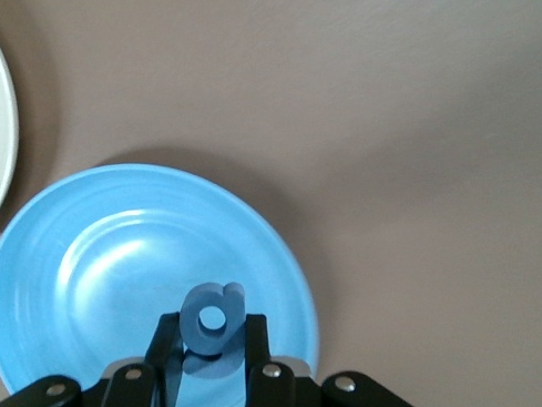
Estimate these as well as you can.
From where this photo was taken, how far away is point x=318, y=247, in inches? -> 10.1 inches
Estimate the camera's range to point x=379, y=118. [inches] -> 9.3 inches
Please report the distance between the lens and point x=157, y=62. [inches] -> 9.3 inches
How distant is point x=421, y=168 from point x=157, y=62, in inches? -> 6.3 inches
What is the depth value of point x=421, y=168, in inches? -> 9.5 inches
Tell me if point x=518, y=214 is nearer to the camera than 4.5 inches. -> no
Say the depth of point x=537, y=60. [inches] -> 8.9 inches
